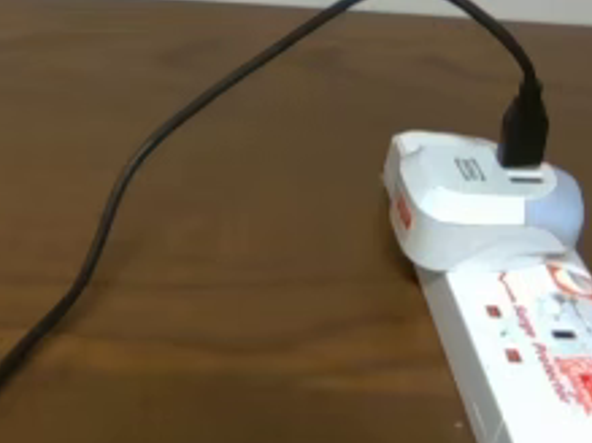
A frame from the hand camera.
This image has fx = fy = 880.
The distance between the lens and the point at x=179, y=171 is 430 mm.
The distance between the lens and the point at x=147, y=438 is 300 mm.
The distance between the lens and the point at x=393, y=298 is 377 mm.
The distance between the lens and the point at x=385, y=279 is 385 mm.
